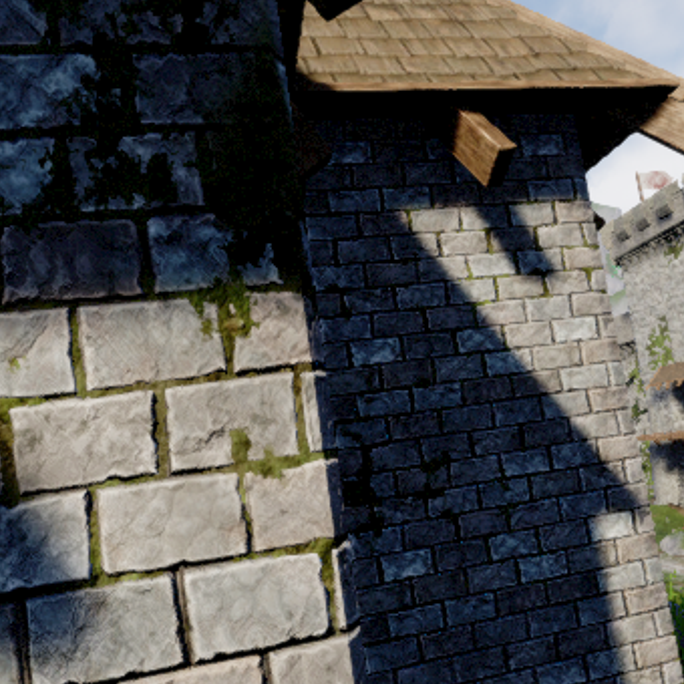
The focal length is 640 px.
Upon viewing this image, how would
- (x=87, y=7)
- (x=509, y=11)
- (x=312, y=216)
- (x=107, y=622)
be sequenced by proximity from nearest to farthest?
(x=107, y=622)
(x=87, y=7)
(x=312, y=216)
(x=509, y=11)

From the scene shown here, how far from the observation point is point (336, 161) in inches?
189

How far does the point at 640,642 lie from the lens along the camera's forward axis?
4484 millimetres

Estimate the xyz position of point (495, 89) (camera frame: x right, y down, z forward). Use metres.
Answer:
(1.07, -1.73, 4.46)

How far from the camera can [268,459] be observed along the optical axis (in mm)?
1352

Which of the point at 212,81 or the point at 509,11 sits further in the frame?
the point at 509,11

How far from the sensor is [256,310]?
4.62ft

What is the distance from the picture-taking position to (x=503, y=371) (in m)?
4.71

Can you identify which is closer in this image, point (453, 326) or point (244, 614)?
point (244, 614)

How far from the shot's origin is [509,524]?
450 cm

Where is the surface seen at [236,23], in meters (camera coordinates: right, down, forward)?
(-0.24, -0.73, 1.53)

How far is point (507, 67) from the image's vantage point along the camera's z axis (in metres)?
4.75

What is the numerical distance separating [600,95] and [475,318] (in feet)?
6.01

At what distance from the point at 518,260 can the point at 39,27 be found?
3.98 m

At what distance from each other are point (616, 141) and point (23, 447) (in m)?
5.44

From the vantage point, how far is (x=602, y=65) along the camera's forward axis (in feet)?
16.2

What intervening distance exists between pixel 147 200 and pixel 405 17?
15.2ft

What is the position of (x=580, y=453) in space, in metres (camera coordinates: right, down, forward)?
(1.79, 0.84, 4.68)

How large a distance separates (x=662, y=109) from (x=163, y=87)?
449 cm

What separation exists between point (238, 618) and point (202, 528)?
0.64 feet

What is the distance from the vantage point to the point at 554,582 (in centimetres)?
447

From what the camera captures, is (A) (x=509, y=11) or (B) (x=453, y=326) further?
(A) (x=509, y=11)

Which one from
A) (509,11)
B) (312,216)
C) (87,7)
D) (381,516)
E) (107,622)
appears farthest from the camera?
(509,11)
